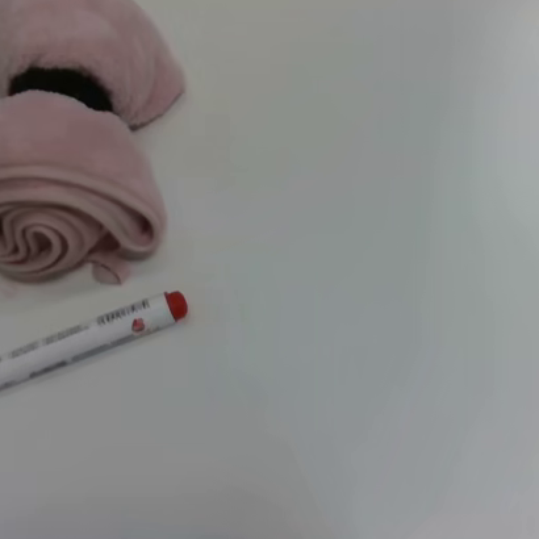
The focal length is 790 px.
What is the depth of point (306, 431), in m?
0.36
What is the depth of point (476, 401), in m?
0.37
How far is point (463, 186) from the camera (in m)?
0.45
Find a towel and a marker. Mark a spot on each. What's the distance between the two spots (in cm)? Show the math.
Towel: at (55, 193), depth ≈ 37.8 cm
Marker: at (120, 326), depth ≈ 39.2 cm
Difference in the image plane ≈ 6.9 cm
Depth difference = 39.2 − 37.8 = 1.4 cm
Straight-line distance = √(difference in the image plane² + depth difference²) = √(6.9² + 1.4²) = 7.0 cm
